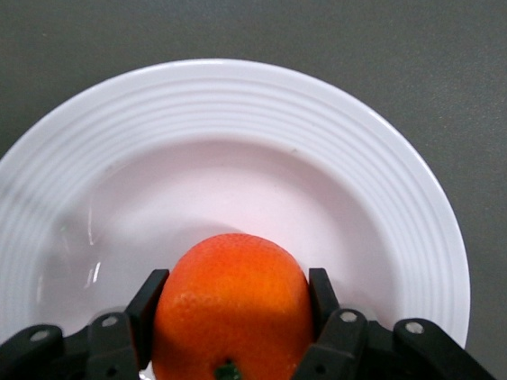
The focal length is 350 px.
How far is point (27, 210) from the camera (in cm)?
13.9
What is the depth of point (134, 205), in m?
0.155
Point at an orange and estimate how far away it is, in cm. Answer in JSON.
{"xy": [234, 312], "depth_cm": 11.3}
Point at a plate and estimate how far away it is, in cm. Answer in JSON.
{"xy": [176, 154], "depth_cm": 14.7}
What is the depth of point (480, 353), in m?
0.192
